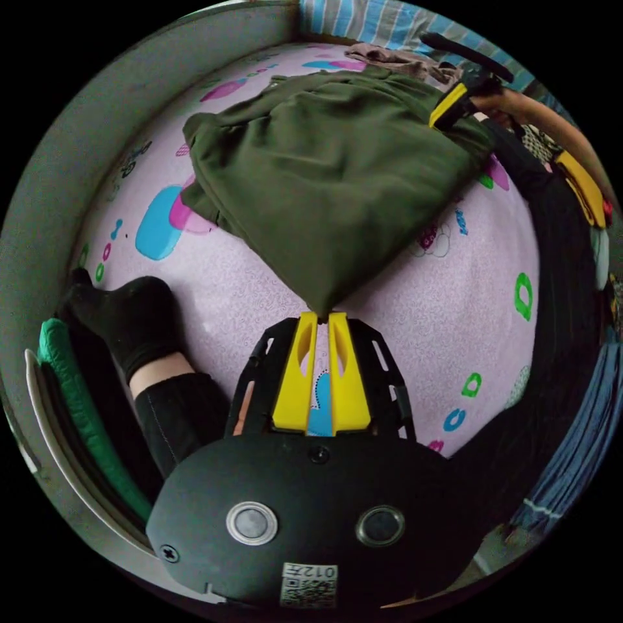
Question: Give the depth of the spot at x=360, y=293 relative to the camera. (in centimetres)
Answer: 22 cm

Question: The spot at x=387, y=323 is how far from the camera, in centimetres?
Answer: 22 cm

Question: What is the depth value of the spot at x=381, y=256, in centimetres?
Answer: 17 cm

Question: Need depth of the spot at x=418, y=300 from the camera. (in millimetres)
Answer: 220 mm

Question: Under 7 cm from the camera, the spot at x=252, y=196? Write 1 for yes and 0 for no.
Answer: 0

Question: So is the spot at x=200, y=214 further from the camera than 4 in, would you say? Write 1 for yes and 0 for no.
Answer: 1

